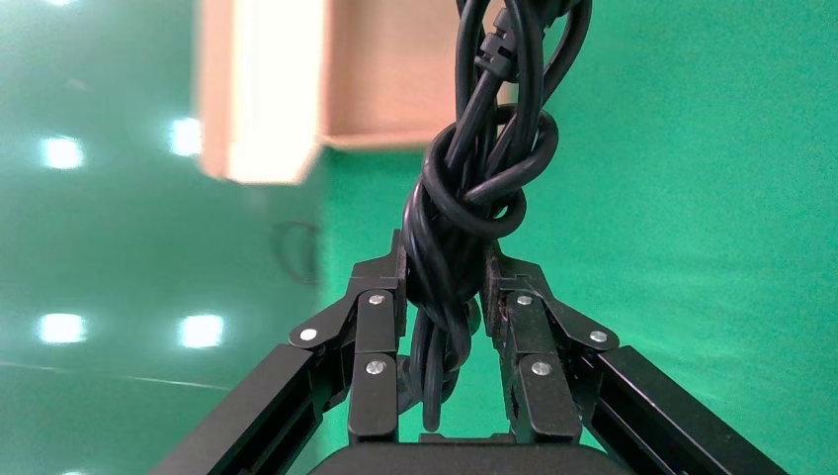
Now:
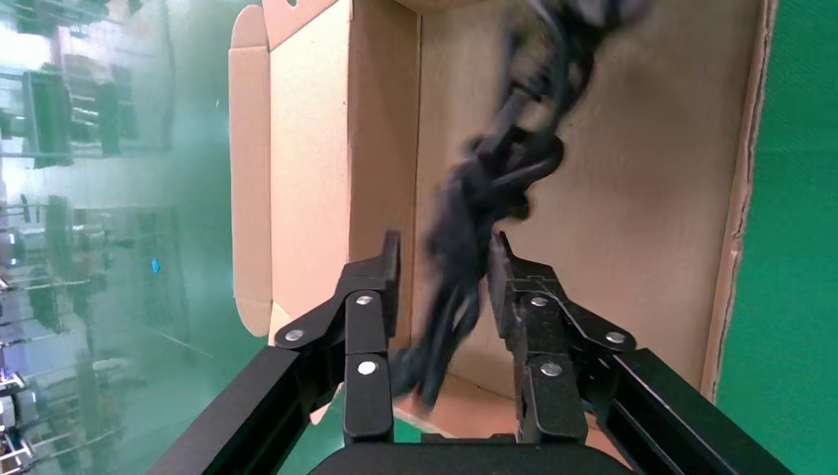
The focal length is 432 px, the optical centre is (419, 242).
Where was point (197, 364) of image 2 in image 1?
[157, 247]
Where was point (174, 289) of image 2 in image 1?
[132, 186]
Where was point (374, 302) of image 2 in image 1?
on the gripper
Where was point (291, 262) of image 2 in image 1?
[273, 120]
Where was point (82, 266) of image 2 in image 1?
out of view
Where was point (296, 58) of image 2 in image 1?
out of view
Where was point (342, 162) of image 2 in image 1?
[328, 28]
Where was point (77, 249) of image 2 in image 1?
out of view
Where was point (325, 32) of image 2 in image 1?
out of view
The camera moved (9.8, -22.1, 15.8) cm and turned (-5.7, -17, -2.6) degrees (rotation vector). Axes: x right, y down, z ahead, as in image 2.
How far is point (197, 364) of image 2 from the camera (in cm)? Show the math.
Match in image 1: (157, 247)
Lens distortion: small
Corrected for the turn = (157, 247) rotated by (5.7, 17, 2.6) degrees = (310, 198)
Shift in y = 198 − 364 = -166 px
Pixels from centre = 198 − 242 = -44 px
Depth = (focal length × move down − pixels from centre × move ahead) / shift = (432 × (-22.1) − (-44) × 15.8) / (-166) = (-9547.2 − (-695.2)) / (-166) = -8852 / (-166) = 53.3 cm
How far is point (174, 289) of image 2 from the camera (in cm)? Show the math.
Match in image 1: (132, 186)
Lens distortion: small
Corrected for the turn = (132, 186) rotated by (5.7, 17, 2.6) degrees = (290, 143)
Shift in y = 143 − 289 = -146 px
Pixels from centre = 143 − 242 = -99 px
Depth = (focal length × move down − pixels from centre × move ahead) / shift = (432 × (-22.1) − (-99) × 15.8) / (-146) = (-9547.2 − (-1564.2)) / (-146) = -7983 / (-146) = 54.7 cm
